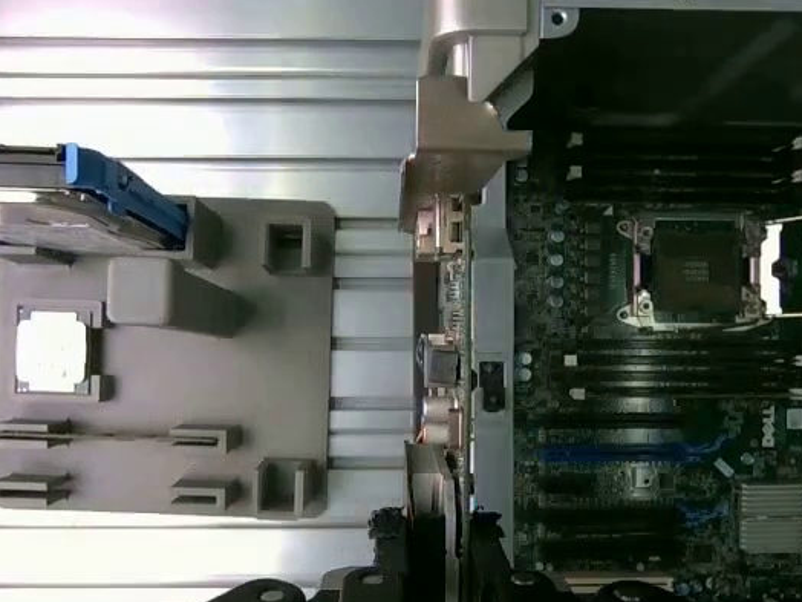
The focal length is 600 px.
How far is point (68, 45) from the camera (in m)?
0.40
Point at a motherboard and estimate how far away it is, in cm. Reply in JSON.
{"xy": [704, 372], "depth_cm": 38.3}
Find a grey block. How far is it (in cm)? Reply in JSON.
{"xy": [153, 293], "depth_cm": 25.3}
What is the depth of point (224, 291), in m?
0.37
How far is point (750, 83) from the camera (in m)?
0.33
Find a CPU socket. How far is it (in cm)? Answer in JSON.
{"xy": [695, 262], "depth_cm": 38.3}
